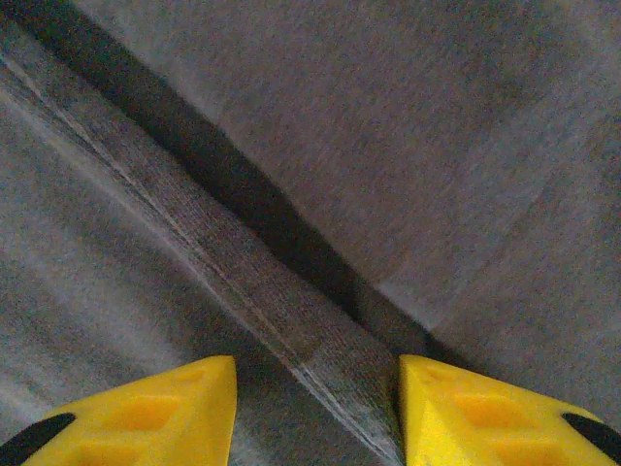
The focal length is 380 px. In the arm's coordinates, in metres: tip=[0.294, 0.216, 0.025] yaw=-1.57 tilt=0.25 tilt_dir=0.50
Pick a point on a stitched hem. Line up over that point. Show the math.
Stitched hem: at (243, 291)
Where the gripper would land: (316, 372)
Gap right in the picture ≈ -0.017 m
Gap up in the picture ≈ 0.020 m
Picture right, in the arm's axes = (cos(yaw), sin(yaw)) = (cos(-1.57), sin(-1.57)) = (0.001, -1.000)
Picture up, in the arm's axes = (-sin(yaw), cos(yaw)) = (1.000, 0.001)
Move = gap right · picture right + gap up · picture up = -0.017 · (0.001, -1.000) + 0.020 · (1.000, 0.001) = (0.020, 0.017) m
Goal = tip + move = (0.294, 0.216) + (0.020, 0.017) = (0.314, 0.233) m
Length of the move = √(0.020² + 0.017²) = 0.026 m
Lined up already (within 0.02 m)? 0.026 ≥ 0.02, so no
